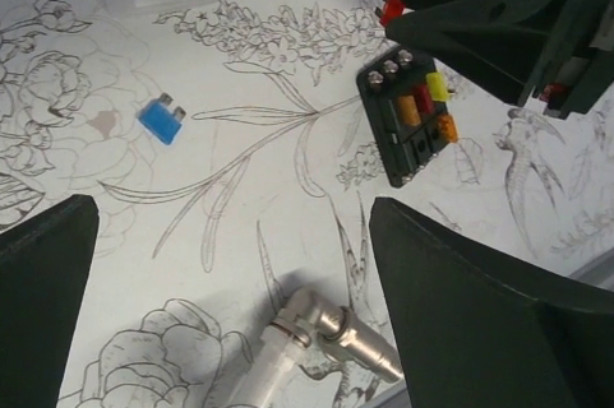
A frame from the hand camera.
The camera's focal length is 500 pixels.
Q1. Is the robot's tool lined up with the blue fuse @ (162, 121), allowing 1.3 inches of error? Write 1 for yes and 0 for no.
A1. 0

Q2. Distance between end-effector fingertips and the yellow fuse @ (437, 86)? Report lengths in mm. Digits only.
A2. 216

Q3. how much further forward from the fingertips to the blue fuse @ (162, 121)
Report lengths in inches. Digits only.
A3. 3.2

